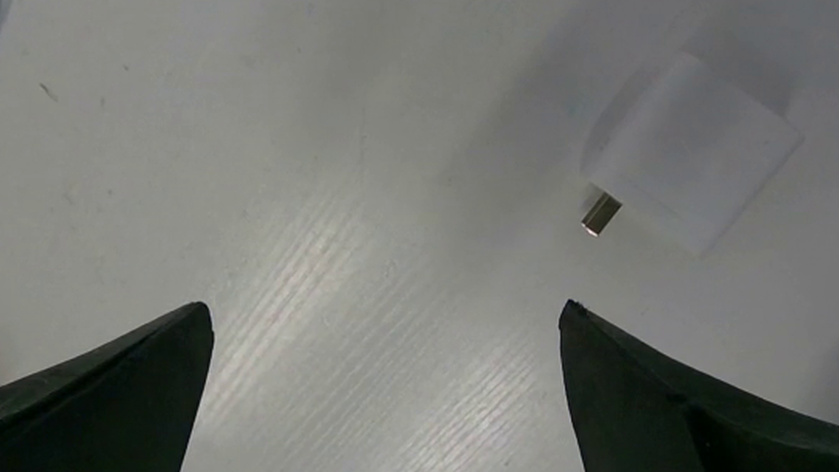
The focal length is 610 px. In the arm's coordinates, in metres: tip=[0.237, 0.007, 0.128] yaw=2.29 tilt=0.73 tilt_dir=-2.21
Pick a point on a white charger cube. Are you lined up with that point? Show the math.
White charger cube: at (695, 147)
Going straight down, the gripper lands at: (446, 242)
Gap right in the picture ≈ 0.094 m
Gap up in the picture ≈ 0.041 m
Picture right, in the arm's axes = (cos(yaw), sin(yaw)) = (cos(2.29), sin(2.29)) = (-0.659, 0.752)
Picture up, in the arm's axes = (-sin(yaw), cos(yaw)) = (-0.752, -0.659)
Move = gap right × picture right + gap up × picture up = 0.094 × (-0.659, 0.752) + 0.041 × (-0.752, -0.659) = (-0.093, 0.044) m
New position = tip + move = (0.237, 0.007) + (-0.093, 0.044) = (0.144, 0.051) m
Length of the move = √((-0.093)² + 0.044²) = 0.103 m
Lined up (within 0.02 m)? 0.103 ≥ 0.02, so no
